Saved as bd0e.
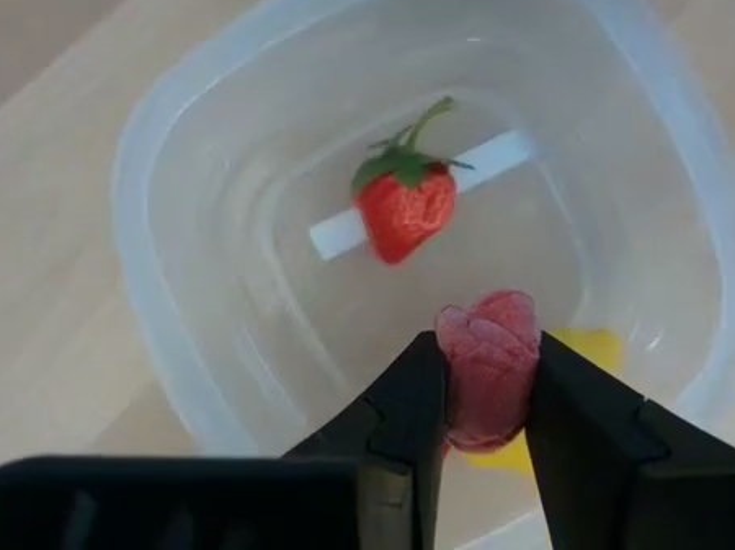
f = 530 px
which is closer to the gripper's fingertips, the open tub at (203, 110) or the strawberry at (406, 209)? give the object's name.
the strawberry
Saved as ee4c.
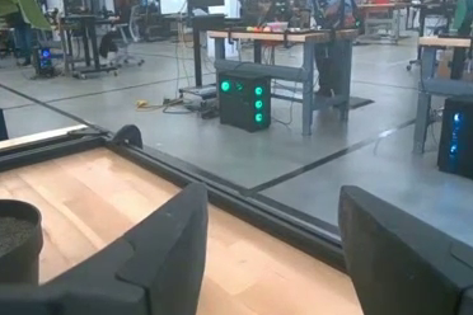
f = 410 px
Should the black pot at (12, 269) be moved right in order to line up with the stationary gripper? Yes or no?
yes
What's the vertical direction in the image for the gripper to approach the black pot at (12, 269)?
down
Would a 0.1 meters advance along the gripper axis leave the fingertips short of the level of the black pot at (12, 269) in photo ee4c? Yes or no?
yes
